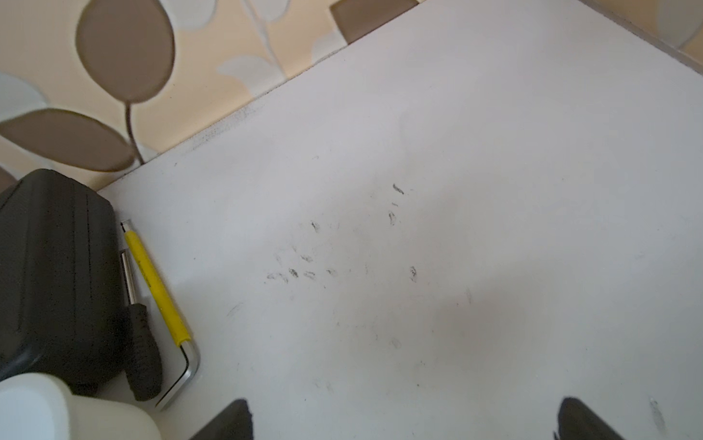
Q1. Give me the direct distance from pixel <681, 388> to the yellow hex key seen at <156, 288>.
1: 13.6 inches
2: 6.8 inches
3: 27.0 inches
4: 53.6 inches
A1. 1

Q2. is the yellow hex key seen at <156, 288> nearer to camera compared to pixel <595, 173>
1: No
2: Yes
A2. 1

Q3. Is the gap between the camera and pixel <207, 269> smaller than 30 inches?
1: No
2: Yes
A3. 2

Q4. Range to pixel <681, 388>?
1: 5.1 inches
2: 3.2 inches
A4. 1

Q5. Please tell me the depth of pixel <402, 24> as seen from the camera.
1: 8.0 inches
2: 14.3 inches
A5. 2

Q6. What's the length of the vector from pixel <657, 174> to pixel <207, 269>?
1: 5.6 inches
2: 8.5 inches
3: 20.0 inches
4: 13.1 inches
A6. 4

